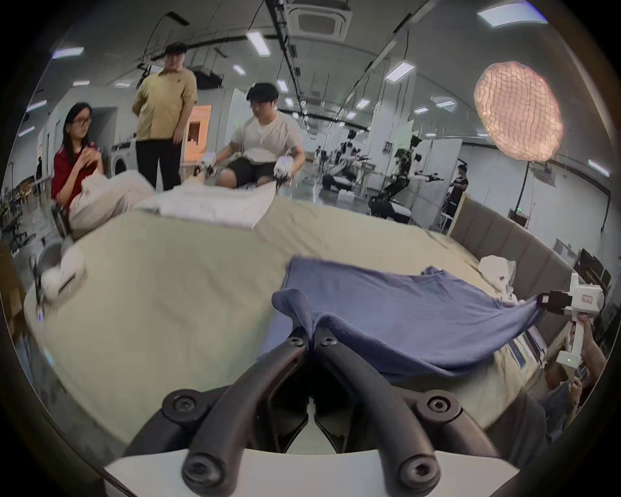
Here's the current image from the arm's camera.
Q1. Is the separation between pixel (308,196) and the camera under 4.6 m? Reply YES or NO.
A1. YES.

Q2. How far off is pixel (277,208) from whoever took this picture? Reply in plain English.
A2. Pixel (277,208) is at a depth of 0.840 m.

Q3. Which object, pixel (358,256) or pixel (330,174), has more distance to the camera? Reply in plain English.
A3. For pixel (358,256) versus pixel (330,174), the deeper object is pixel (330,174).

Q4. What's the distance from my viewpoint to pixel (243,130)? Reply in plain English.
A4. The z-distance from the camera to pixel (243,130) is 1.148 m.

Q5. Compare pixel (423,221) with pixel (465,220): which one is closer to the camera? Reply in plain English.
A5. Weighing pixel (423,221) against pixel (465,220) for camera distance, the nearer is pixel (465,220).

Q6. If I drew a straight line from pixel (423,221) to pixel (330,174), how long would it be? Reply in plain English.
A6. The distance separating pixel (423,221) and pixel (330,174) is roughly 2.303 m.

